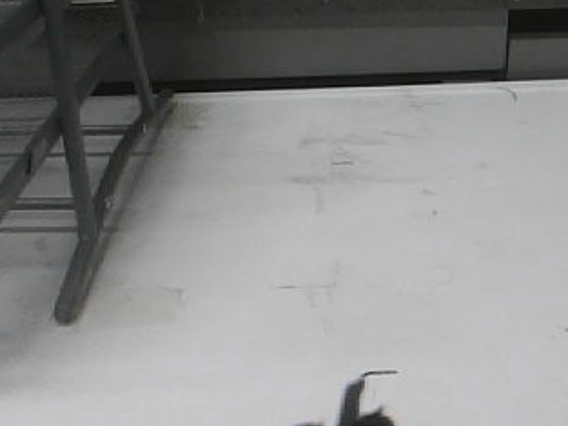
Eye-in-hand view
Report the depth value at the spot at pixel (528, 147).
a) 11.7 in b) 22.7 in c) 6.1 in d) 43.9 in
b) 22.7 in
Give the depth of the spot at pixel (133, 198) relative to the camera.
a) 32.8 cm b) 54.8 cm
b) 54.8 cm
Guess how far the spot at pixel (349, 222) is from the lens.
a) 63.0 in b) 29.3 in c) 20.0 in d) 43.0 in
c) 20.0 in
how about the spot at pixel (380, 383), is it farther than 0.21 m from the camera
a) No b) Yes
b) Yes
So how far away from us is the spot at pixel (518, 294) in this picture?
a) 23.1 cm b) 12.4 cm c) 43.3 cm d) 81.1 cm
c) 43.3 cm
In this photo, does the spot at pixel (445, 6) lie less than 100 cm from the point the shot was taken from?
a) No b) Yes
b) Yes
